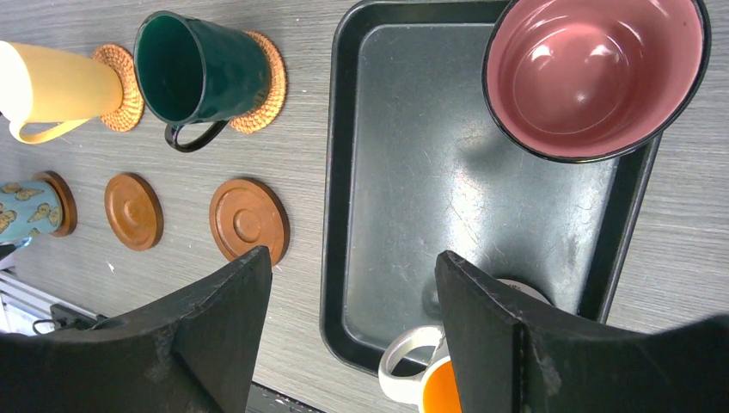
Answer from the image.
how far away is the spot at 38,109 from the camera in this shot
38.6 centimeters
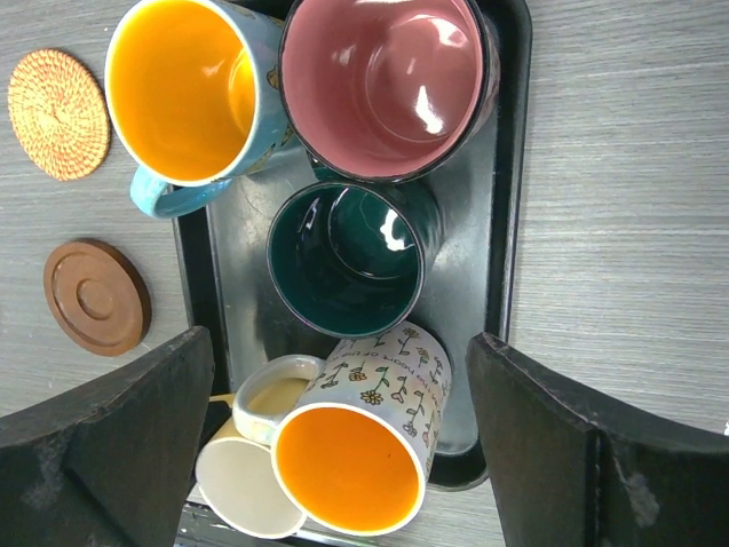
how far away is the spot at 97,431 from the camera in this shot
7.9 centimeters
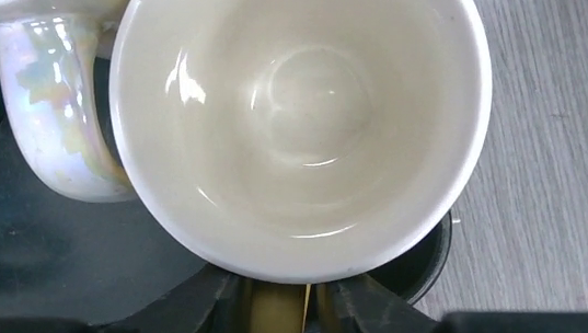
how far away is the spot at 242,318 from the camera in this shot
10.9 centimeters
